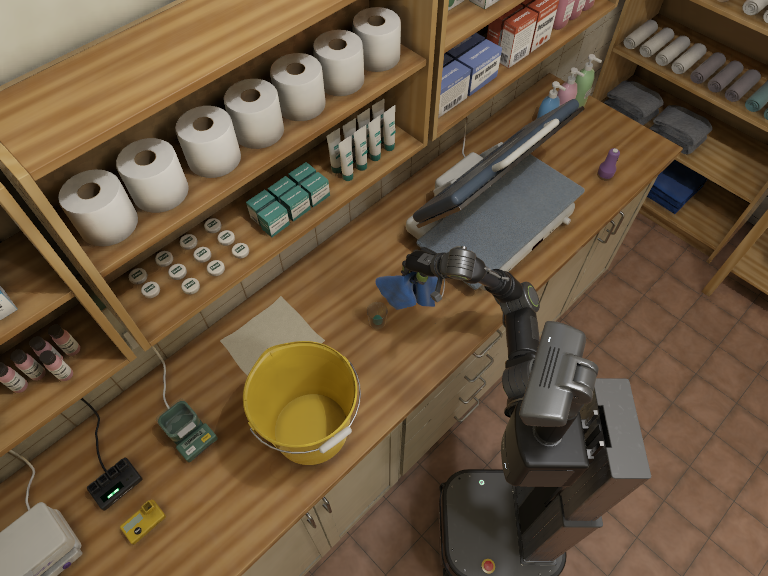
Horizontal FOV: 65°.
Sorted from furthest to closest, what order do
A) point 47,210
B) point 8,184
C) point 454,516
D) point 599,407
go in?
point 454,516 → point 599,407 → point 8,184 → point 47,210

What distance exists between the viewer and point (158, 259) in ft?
4.80

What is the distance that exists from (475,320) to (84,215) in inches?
46.17

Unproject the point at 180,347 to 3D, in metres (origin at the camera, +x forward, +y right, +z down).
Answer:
(1.838, -0.619, 0.181)

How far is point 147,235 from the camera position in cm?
117.8

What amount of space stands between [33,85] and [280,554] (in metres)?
1.42

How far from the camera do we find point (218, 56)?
1048 millimetres

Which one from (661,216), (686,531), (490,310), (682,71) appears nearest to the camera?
(490,310)

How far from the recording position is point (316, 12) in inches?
43.99

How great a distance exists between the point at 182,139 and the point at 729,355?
8.700 ft

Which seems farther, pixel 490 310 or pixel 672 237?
pixel 672 237

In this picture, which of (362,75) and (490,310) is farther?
(490,310)

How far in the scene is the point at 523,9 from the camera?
180.1cm

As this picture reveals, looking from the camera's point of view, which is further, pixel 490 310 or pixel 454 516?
pixel 454 516

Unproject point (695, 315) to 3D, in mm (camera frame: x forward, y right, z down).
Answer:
(2931, 1511, 133)

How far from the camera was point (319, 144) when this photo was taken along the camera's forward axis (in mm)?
1694

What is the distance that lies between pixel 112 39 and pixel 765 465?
9.207 ft

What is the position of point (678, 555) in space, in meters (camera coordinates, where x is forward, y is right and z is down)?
(2.346, 1.143, 1.039)

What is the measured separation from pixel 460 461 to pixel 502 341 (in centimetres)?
63.9

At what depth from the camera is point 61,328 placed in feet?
4.18

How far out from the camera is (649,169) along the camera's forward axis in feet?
7.32

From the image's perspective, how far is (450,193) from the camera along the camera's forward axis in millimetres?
1700

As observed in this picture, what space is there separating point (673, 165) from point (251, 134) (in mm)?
2654
